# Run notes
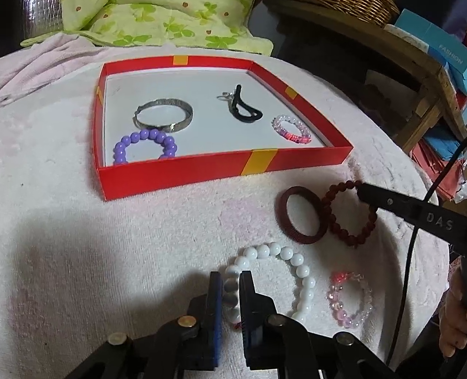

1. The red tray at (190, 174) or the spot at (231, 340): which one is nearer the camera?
the spot at (231, 340)
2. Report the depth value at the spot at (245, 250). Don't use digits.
fifteen centimetres
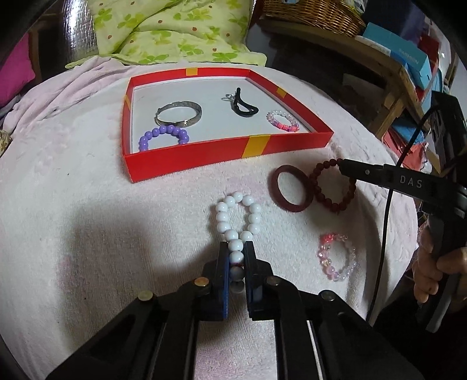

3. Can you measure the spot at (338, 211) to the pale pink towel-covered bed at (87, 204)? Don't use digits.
twenty-five centimetres
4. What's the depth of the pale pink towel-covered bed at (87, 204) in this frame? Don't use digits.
thirteen centimetres
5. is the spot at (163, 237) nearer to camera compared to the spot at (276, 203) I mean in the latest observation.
yes
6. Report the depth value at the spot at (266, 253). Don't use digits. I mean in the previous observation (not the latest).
fifteen centimetres
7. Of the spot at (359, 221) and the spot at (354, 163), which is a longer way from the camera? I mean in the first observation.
the spot at (354, 163)
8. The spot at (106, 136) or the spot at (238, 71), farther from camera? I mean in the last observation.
the spot at (238, 71)
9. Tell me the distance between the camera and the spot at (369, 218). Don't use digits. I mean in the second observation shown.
eighteen centimetres
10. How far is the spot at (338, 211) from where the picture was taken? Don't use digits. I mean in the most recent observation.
seventeen centimetres
